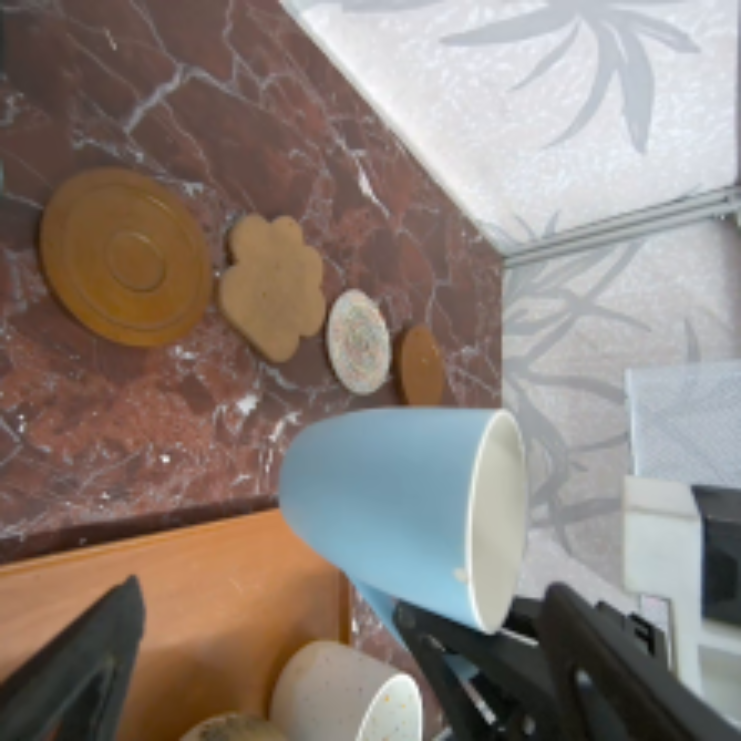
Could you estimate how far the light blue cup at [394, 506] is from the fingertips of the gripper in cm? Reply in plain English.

Measured at the fingertips, my distance to the light blue cup at [394, 506] is 7.4 cm.

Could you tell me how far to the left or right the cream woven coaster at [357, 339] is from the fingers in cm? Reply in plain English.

To be in line with the cream woven coaster at [357, 339], the fingertips should slide 2.6 cm right.

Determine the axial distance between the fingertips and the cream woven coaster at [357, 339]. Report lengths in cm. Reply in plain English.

Counting only the direction the gripper points, the cream woven coaster at [357, 339] is ahead of the jaw tips by 35.8 cm.

